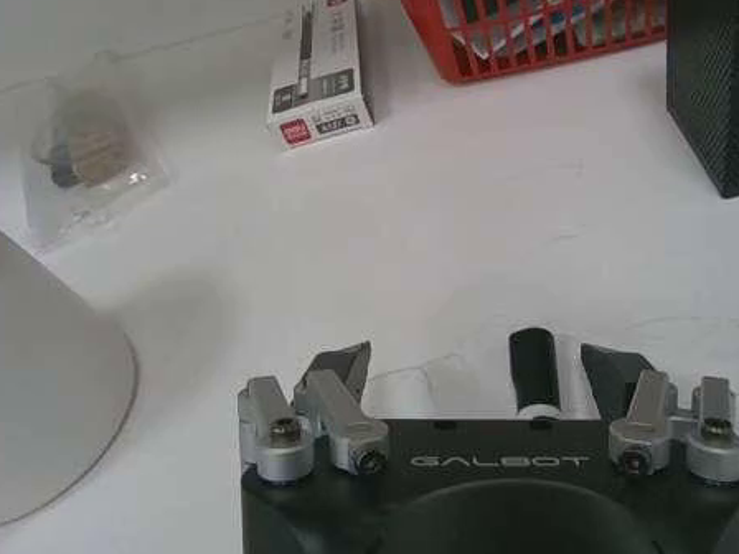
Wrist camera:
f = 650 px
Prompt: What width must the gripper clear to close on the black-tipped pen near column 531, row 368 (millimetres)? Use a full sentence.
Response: A grasp on the black-tipped pen near column 531, row 368 requires a jaw opening of about 16 millimetres.

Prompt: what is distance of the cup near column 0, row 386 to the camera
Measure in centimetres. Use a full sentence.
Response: Measured from the camera, the cup near column 0, row 386 is 21.8 centimetres away.

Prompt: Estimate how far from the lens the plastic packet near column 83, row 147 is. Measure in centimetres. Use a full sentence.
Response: From the viewpoint of this photo, the plastic packet near column 83, row 147 is 40.7 centimetres away.

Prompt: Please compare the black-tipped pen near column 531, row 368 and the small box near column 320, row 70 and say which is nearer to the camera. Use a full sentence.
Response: Checking the black-tipped pen near column 531, row 368 against the small box near column 320, row 70, the one with less depth is the black-tipped pen.

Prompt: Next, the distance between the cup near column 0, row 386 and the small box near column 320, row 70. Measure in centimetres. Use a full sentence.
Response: A straight line from the cup near column 0, row 386 to the small box near column 320, row 70 would be 23.8 centimetres long.

